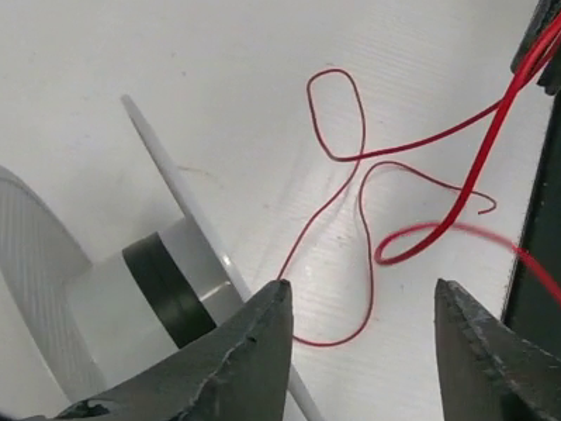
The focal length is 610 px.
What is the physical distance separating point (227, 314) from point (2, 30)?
30.6cm

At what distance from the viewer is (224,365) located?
90mm

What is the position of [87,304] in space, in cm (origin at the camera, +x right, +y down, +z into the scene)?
(-7.9, 3.9, 26.1)

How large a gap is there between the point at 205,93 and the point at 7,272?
24.8 cm

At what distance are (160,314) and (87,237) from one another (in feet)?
0.561

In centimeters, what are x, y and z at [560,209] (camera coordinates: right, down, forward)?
(20.0, 0.0, 41.1)

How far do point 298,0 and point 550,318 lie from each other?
0.962 ft

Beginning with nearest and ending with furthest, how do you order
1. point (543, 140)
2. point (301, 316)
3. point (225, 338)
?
point (225, 338)
point (301, 316)
point (543, 140)

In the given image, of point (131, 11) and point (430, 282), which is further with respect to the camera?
point (131, 11)

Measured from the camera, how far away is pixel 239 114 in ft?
1.412

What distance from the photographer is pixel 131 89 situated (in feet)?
1.429

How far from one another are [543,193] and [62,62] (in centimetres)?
34.9

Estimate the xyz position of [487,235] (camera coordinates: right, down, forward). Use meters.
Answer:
(0.142, 0.018, 0.406)

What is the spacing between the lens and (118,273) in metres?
0.268

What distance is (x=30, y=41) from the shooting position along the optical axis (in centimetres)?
44.6

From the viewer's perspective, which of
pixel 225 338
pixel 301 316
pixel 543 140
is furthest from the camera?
pixel 543 140

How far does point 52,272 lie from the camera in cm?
26.9

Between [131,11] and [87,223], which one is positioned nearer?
[87,223]

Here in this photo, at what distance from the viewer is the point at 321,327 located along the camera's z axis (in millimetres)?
391

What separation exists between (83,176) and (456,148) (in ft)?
0.833

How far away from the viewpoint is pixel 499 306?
39.2cm

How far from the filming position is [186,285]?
10.09 inches
